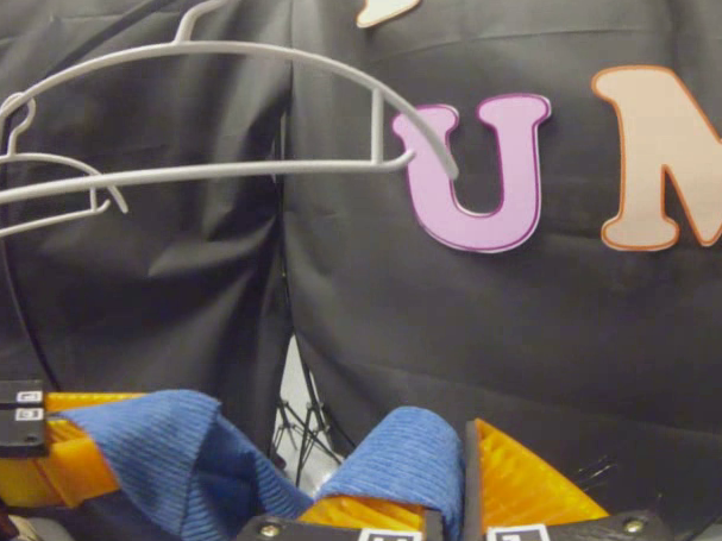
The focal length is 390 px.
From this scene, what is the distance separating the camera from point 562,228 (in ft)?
1.679

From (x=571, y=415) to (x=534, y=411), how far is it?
0.233ft

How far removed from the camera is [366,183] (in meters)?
0.744

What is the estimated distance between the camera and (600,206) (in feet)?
1.511

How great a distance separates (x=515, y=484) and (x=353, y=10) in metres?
0.970

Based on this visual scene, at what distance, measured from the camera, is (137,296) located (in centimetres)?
67.7

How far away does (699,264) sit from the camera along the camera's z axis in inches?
14.78

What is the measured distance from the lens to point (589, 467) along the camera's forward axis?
0.549 m

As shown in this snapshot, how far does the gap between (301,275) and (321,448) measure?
0.697 metres

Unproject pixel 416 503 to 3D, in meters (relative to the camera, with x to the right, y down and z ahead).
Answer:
(0.011, 0.070, 0.083)

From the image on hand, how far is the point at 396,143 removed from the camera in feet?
2.245

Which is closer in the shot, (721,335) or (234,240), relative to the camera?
(721,335)

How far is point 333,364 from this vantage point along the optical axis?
900 mm

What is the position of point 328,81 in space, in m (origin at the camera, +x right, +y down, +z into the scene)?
(-0.096, -0.483, 0.767)

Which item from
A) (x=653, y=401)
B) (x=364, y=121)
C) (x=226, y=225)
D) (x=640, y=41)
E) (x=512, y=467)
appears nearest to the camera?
(x=512, y=467)

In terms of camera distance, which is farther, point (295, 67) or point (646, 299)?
point (295, 67)

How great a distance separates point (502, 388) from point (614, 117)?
1.839 feet

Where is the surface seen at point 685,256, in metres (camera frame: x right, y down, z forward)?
(0.452, -0.024, 0.389)

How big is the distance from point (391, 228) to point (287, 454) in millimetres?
921

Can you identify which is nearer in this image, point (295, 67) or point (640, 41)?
point (640, 41)

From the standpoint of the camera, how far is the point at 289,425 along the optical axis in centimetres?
109.5

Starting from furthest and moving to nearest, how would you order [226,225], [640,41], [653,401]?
[226,225] → [653,401] → [640,41]

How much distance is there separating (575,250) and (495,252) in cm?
13.5
